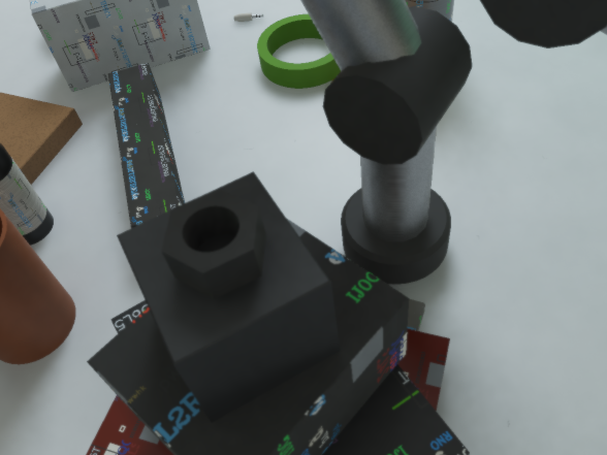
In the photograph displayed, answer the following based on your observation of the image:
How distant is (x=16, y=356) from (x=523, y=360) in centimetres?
37.3

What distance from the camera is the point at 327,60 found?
24.10 inches

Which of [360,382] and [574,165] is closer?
[360,382]

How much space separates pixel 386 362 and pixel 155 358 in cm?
13.1

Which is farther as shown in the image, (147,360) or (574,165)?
(574,165)

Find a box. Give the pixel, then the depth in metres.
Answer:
[144,144], 0.538 metres

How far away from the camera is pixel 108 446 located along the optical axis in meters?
0.385

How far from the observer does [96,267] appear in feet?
1.684

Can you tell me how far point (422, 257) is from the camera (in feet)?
1.463

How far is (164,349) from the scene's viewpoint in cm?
31.8

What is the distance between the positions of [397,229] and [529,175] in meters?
0.158

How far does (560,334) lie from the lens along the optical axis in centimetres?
43.2

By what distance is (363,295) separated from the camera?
32.5cm

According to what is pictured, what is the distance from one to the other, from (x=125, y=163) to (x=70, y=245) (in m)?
0.087

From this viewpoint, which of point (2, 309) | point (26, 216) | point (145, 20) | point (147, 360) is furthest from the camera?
point (145, 20)

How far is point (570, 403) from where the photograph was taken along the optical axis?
40.1 centimetres

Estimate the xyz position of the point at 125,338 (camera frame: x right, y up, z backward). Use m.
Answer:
(-0.096, -0.060, -0.324)

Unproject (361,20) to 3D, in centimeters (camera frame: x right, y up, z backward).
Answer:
(3.1, 11.1, -32.1)
